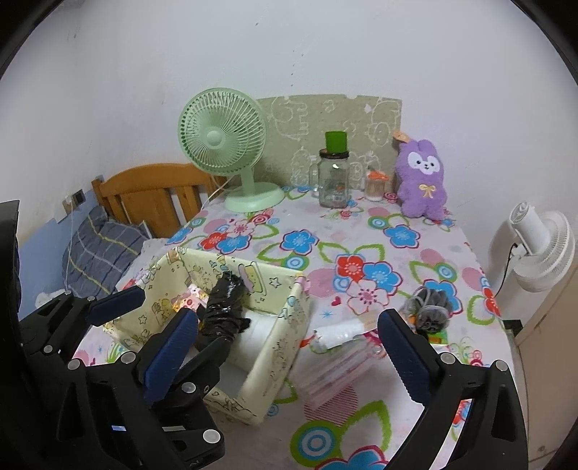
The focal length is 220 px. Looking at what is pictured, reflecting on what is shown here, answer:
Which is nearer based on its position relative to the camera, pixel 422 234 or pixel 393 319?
pixel 393 319

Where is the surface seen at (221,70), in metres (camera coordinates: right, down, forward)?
(-0.199, -0.539, 0.498)

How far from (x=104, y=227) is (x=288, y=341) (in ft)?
3.809

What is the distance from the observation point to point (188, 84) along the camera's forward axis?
53.9 cm

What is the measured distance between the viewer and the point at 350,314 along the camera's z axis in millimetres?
292

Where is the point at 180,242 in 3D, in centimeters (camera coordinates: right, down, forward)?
(-25.3, -1.3, 48.5)

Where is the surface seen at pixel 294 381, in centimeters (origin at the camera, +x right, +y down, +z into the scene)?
(0.9, 15.3, 22.2)

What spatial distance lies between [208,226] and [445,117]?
712mm

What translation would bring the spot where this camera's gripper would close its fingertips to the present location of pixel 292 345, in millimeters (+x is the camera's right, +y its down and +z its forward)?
(4, 65, 85)

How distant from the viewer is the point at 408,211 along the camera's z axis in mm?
473

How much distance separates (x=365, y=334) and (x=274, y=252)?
23.0cm

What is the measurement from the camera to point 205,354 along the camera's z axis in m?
0.104

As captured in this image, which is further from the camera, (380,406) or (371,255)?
(371,255)

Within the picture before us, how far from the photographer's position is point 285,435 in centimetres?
17.1

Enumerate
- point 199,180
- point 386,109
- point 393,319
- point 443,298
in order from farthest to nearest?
point 199,180 → point 386,109 → point 443,298 → point 393,319

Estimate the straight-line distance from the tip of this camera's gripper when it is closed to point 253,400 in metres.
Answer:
0.085

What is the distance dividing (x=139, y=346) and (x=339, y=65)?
2.268ft

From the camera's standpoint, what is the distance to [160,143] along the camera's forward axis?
2.289ft

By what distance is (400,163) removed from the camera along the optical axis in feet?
1.591

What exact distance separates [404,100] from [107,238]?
50.13 inches

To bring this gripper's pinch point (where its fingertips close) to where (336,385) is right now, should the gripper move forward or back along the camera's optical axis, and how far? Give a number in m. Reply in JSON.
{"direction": "forward", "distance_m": 0.075}

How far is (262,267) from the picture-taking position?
24.4 centimetres

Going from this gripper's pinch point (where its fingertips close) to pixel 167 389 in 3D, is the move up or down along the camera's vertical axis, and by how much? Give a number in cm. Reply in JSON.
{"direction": "down", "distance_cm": 2.4}

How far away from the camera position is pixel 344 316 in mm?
291

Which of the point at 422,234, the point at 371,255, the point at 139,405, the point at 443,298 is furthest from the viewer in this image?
the point at 422,234

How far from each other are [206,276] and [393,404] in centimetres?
28.6

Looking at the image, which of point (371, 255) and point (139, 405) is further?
point (371, 255)
